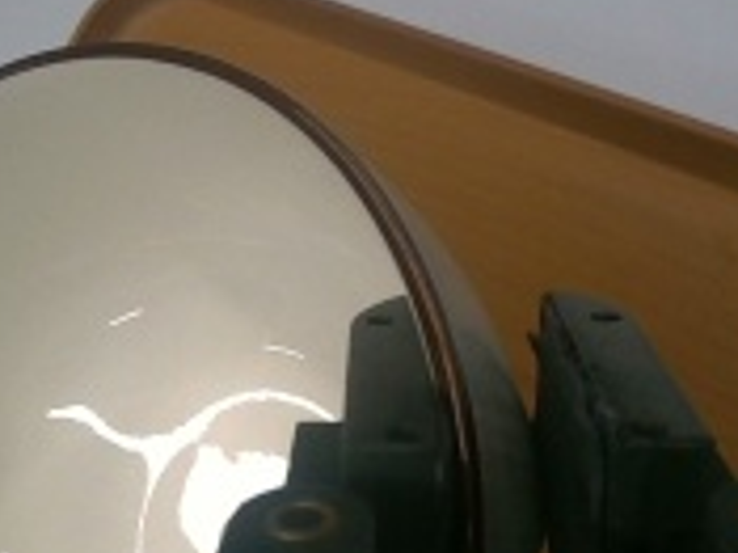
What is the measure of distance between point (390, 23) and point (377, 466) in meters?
0.19

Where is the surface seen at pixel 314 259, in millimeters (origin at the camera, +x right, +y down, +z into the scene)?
(-7, -2, 119)

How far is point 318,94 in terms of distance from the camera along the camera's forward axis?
0.863 feet

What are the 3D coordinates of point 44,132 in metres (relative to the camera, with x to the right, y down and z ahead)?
(-0.036, -0.016, 0.103)

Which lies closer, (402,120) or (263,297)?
(263,297)

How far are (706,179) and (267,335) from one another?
11.8 cm

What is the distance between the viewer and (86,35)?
0.30m

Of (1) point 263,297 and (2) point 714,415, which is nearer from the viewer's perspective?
(1) point 263,297

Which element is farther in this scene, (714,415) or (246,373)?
(714,415)

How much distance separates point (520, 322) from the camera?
0.703 feet

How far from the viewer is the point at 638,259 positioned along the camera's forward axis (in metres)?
0.21

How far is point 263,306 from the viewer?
0.420 feet

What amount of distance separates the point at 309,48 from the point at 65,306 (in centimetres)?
16.4

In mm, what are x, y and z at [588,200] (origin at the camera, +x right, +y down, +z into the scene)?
(52, -18, 216)

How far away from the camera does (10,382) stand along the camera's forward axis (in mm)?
127

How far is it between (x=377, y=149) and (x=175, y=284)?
13.2cm

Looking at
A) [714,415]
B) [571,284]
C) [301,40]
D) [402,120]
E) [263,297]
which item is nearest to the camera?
[263,297]

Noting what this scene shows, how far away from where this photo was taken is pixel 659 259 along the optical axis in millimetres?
204

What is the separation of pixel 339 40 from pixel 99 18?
0.09 meters

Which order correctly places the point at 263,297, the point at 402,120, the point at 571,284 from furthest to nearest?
1. the point at 402,120
2. the point at 571,284
3. the point at 263,297

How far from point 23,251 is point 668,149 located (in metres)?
0.14

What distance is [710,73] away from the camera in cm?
21.4

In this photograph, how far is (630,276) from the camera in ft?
0.68
